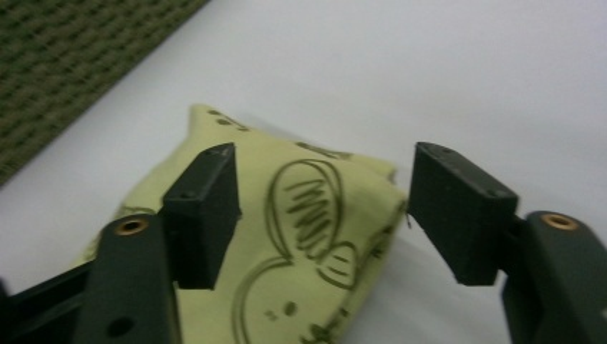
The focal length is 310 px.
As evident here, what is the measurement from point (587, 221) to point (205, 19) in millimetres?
351

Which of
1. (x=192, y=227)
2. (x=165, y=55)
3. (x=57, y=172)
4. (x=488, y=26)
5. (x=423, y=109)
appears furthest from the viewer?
(x=165, y=55)

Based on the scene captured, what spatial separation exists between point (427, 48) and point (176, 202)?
208mm

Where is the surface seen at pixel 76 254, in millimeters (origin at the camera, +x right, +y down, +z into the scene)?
(-147, 53, 200)

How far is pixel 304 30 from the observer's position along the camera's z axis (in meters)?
0.269

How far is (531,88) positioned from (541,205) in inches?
2.94

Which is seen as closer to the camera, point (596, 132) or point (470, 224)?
point (470, 224)

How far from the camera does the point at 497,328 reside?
0.117 metres

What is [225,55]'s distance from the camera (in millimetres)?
282

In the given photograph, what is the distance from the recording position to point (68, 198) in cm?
23.3

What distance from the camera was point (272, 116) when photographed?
0.220m

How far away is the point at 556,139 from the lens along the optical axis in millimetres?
150

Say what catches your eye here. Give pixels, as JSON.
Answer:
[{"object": "cloth", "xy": [287, 215]}]

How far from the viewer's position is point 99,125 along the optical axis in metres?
0.274

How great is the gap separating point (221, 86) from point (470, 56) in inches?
7.29

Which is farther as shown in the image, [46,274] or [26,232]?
[26,232]

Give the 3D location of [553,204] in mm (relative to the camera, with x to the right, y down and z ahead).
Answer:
(110, 14, 135)

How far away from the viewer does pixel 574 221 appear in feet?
0.231
